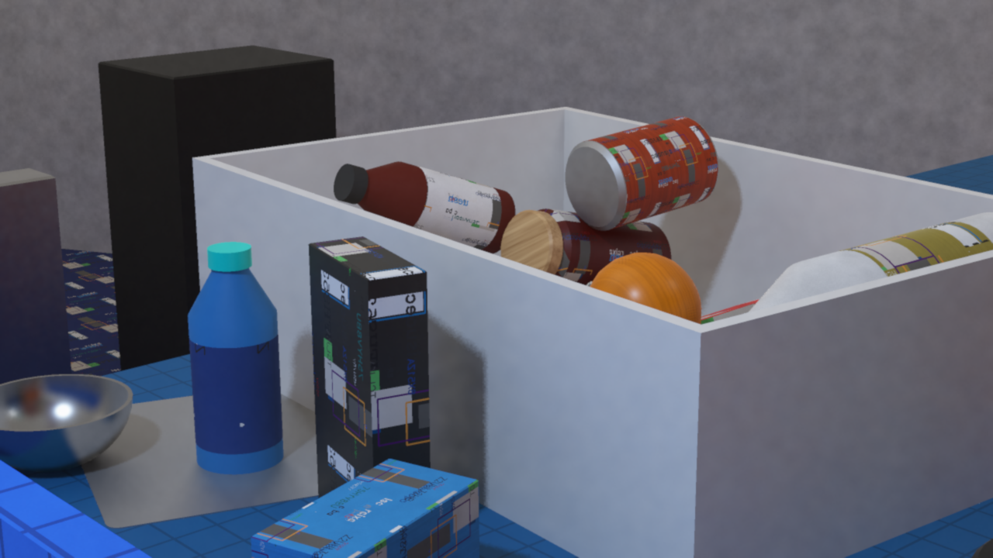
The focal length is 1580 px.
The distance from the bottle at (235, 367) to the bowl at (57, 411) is 0.18 metres.
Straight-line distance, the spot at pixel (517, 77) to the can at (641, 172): 3.19 metres.
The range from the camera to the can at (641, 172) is 1.25 metres.
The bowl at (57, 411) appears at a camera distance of 1.16 metres.
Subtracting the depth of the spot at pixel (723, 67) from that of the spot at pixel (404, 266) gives -3.25 metres.
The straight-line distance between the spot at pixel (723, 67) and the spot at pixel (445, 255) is 3.28 metres.
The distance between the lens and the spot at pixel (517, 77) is 4.40 metres.
